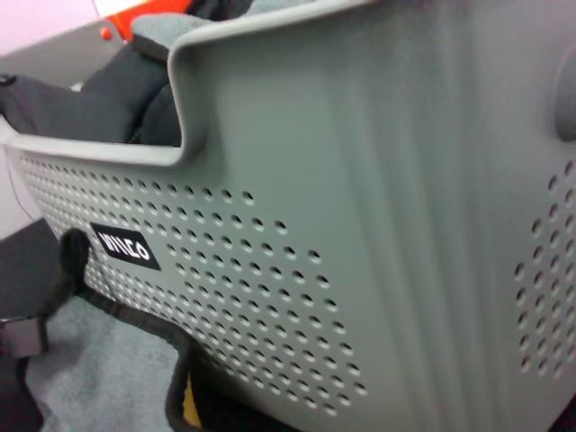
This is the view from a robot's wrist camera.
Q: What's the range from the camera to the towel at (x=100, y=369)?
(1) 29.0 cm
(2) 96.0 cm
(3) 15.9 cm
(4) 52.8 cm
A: (1) 29.0 cm
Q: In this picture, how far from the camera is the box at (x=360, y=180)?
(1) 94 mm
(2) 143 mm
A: (2) 143 mm
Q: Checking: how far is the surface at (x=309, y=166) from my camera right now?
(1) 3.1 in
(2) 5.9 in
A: (2) 5.9 in
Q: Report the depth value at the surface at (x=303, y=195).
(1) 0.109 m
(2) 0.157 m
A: (2) 0.157 m
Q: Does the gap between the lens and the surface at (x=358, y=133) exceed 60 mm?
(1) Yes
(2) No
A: (1) Yes
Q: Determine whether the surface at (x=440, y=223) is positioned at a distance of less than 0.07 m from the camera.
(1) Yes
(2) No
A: (2) No
